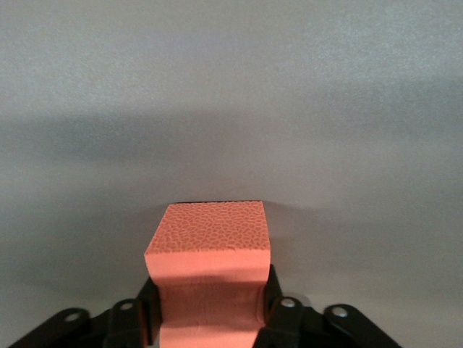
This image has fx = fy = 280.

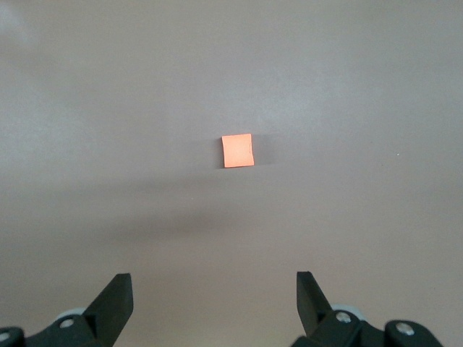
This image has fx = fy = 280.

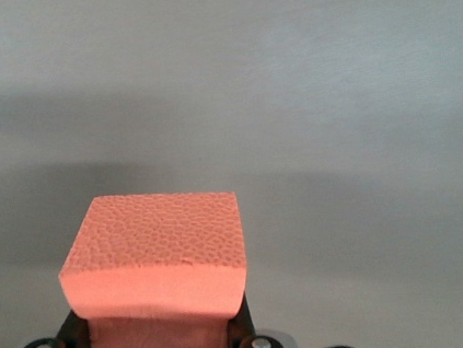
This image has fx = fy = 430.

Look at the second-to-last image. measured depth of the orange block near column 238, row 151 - 0.571 m
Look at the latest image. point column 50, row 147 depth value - 0.285 m
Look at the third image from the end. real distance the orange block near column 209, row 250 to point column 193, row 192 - 0.043 m
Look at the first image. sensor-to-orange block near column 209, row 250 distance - 0.128 m
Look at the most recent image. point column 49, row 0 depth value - 0.268 m
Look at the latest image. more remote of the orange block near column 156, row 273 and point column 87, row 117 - point column 87, row 117
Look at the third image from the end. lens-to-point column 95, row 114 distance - 0.152 m
